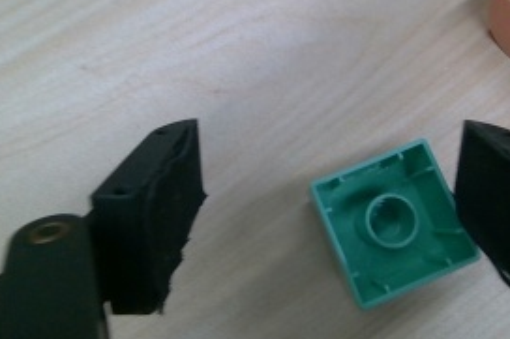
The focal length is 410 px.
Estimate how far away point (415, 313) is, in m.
0.113
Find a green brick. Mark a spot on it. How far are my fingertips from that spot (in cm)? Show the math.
Where the fingertips would meet: pixel (328, 154), depth ~ 11.4 cm
Green brick: pixel (400, 240), depth ~ 11.0 cm
Ahead = object depth - fingertip depth = 11.0 - 11.4 = -0.4 cm
Right of the fingertips ~ 1.9 cm
Down from the fingertips ~ 2.3 cm
Distance = sqrt(ahead**2 + right**2 + down**2) = sqrt((-0.4)**2 + 1.9**2 + 2.3**2) = 3.0 cm
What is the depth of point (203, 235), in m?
0.118
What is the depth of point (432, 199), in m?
0.110
